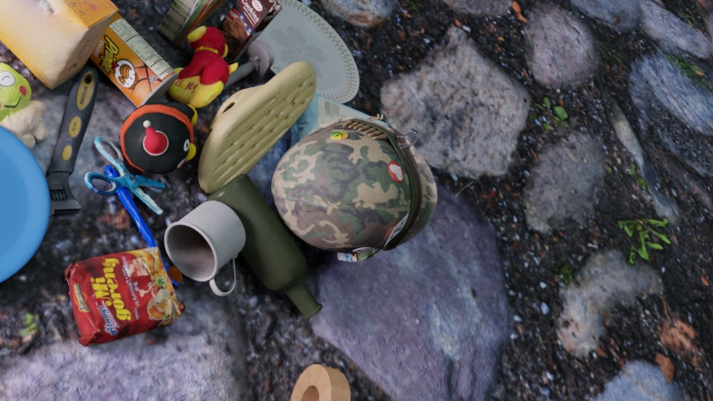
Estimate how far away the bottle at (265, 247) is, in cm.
108.0
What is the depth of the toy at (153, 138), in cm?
105.8
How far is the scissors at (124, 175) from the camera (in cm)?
104.4
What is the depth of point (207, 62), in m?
1.153
